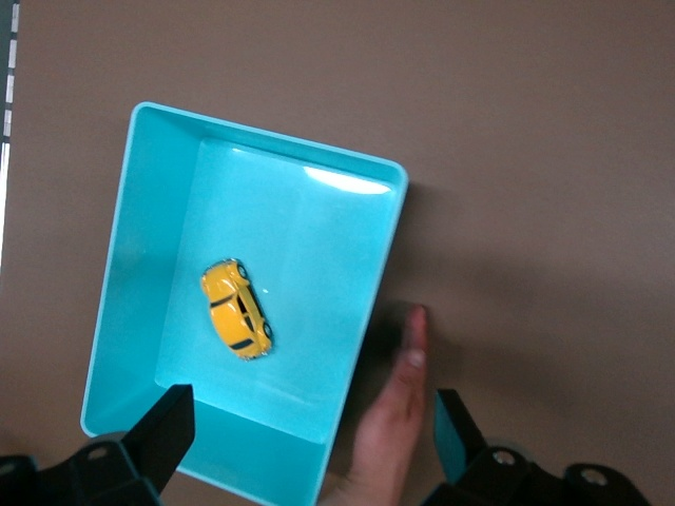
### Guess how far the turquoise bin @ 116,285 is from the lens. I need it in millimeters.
~385 mm

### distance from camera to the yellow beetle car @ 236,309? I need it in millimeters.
~419 mm

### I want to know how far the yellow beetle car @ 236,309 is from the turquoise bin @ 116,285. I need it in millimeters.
~115 mm

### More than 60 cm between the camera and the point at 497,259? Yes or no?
No

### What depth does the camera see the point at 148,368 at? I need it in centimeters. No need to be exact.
~47 cm

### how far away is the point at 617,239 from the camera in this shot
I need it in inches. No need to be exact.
~15 in

